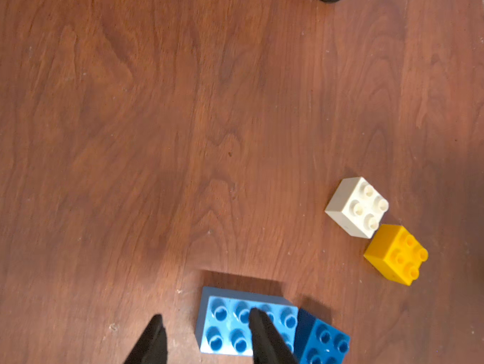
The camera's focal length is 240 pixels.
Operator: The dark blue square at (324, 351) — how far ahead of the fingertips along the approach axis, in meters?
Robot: 0.033 meters
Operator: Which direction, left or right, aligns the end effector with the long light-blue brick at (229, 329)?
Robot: Right
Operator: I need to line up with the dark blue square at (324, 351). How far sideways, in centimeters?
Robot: 7.5 centimeters to the right
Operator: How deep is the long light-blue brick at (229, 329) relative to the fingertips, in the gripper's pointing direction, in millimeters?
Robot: 30 millimeters
